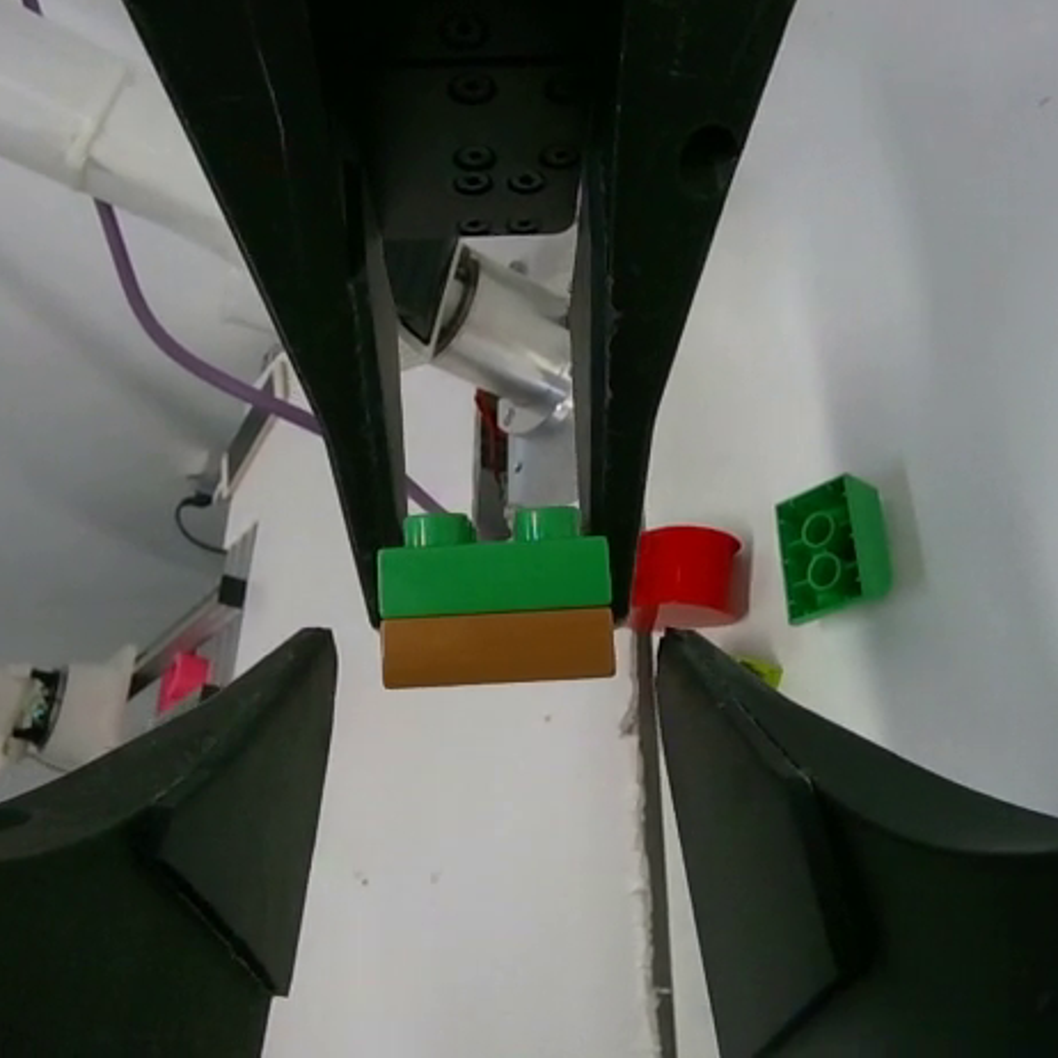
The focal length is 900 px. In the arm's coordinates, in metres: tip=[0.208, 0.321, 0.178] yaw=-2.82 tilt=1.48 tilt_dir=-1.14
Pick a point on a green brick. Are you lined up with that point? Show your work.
Green brick: at (832, 525)
Going straight down, the gripper lands at: (1054, 816)
Offset right in the picture ≈ -0.034 m
Offset up in the picture ≈ 0.106 m
Picture right, in the arm's axes = (cos(yaw), sin(yaw)) = (cos(-2.82), sin(-2.82)) = (-0.949, -0.316)
Picture up, in the arm's axes = (-sin(yaw), cos(yaw)) = (0.316, -0.949)
Move = offset right × picture right + offset up × picture up = -0.034 × (-0.949, -0.316) + 0.106 × (0.316, -0.949) = (0.066, -0.090) m
New position = tip + move = (0.208, 0.321) + (0.066, -0.090) = (0.274, 0.231) m
Length of the move = √(0.066² + (-0.090)²) = 0.112 m
Lined up (within 0.02 m)? 0.112 ≥ 0.02, so no
